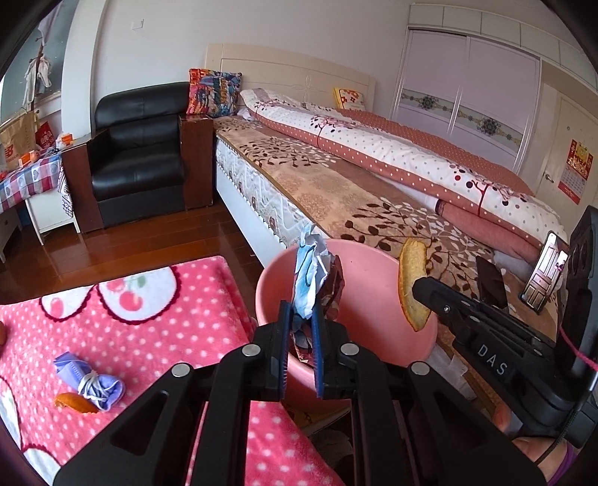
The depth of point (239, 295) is 29.0 centimetres.
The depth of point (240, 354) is 7.6 centimetres.
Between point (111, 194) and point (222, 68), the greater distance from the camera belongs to point (222, 68).
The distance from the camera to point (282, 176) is 60.4 centimetres.
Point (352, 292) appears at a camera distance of 37.2 centimetres.
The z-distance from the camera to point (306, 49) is 145.5 centimetres.
